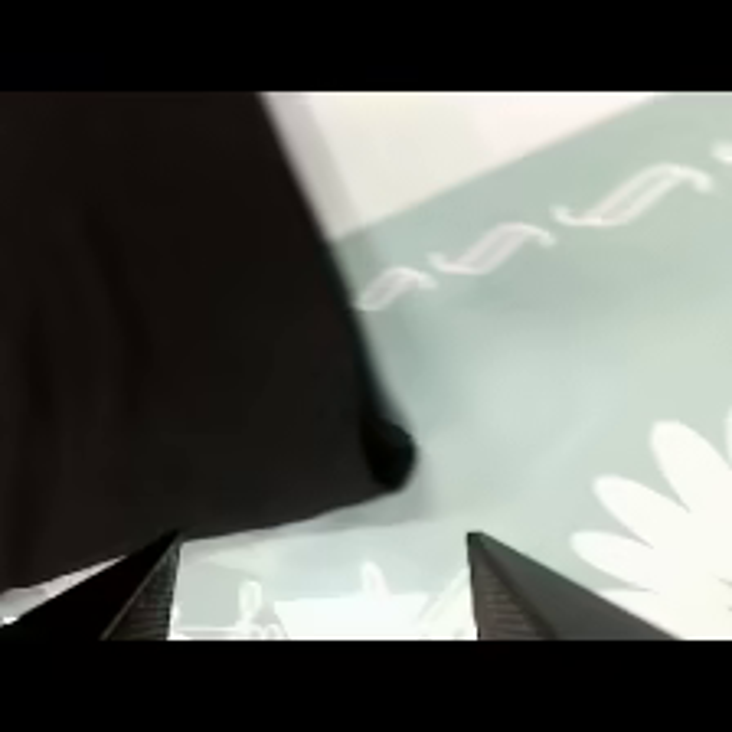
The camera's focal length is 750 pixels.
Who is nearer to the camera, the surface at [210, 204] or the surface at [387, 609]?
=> It looks like the surface at [210, 204] is nearer.
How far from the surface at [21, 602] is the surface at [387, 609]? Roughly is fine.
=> 238 millimetres or so.
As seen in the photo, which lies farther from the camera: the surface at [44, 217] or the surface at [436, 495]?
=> The surface at [44, 217], I'd say.
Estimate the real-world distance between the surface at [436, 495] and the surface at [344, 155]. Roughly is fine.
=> They're about 113 millimetres apart.
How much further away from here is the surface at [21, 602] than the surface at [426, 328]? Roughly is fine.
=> 196 millimetres.
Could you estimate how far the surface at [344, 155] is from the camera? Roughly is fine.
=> 221 millimetres, roughly.
